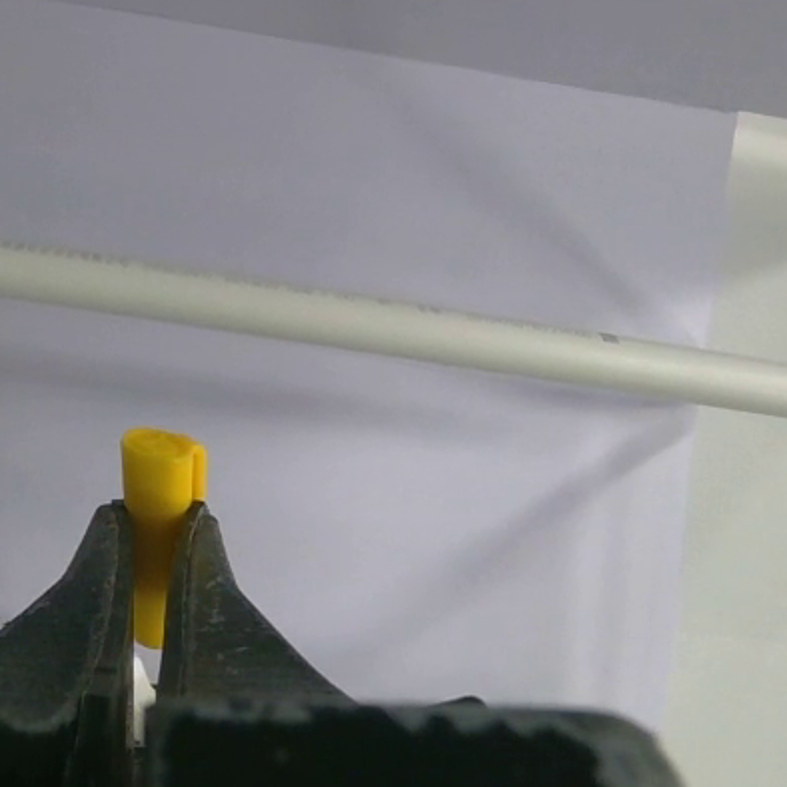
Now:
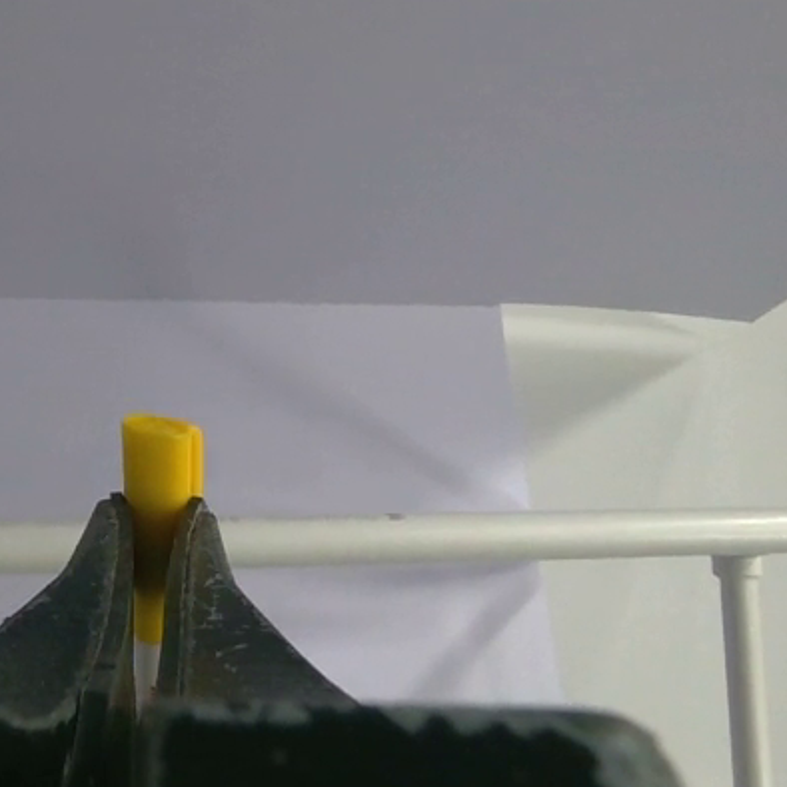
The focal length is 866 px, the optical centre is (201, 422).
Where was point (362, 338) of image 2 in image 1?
[569, 127]
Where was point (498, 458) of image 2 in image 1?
[686, 287]
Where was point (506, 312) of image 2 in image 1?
[742, 123]
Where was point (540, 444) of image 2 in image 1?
[736, 280]
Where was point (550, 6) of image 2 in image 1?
out of view
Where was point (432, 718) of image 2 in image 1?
on the gripper
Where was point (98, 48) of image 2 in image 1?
out of view
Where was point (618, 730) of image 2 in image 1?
on the gripper
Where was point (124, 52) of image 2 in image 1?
out of view
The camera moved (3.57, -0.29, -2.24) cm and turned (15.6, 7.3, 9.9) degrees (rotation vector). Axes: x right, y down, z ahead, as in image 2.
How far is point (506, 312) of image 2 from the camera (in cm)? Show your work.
In image 1: (742, 123)
Lens distortion: too large to triangulate
Estimated depth ≈ 101.3 cm
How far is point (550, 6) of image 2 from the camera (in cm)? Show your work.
In image 1: out of view, so can't triangulate
Estimated depth ≈ 60.1 cm
